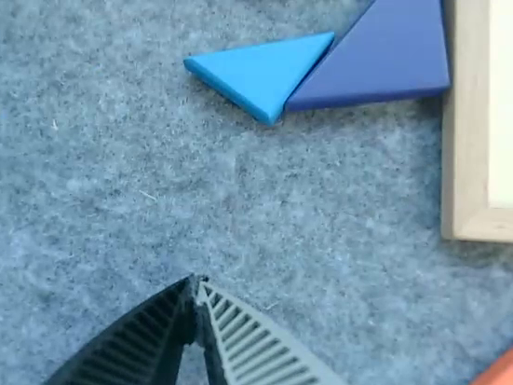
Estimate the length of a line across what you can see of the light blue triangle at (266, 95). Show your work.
Actual size ≈ 2.4 cm
Endpoints: (258, 45), (271, 124)
Apparent size = √((271 − 258)² + (124 − 45)²) = 80 px
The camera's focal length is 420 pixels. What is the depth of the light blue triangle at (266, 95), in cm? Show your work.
Distance from the camera = focal length × actual size / apparent size = 420 × 2.4 / 80 = 12.6 cm
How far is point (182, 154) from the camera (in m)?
0.14
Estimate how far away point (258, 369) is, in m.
0.09
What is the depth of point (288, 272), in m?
0.13
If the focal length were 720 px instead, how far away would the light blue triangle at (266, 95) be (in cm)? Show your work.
Distance from the camera = focal length × actual size / apparent size = 720 × 2.4 / 80 = 21.6 cm
